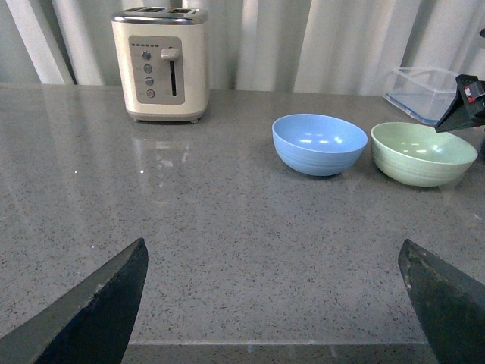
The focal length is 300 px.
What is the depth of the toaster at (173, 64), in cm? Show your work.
Real size ≈ 14.5 cm
Edge pixels: (118, 65), (205, 64)
Size in pixels = sqrt((205 - 118)^2 + (65 - 64)^2) = 87 px
Distance from the camera = focal length * real size / size in pixels = 300 * 14.5 / 87 = 50.0 cm
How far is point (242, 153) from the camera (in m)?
0.485
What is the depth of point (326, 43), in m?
0.725
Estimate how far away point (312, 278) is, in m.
0.276
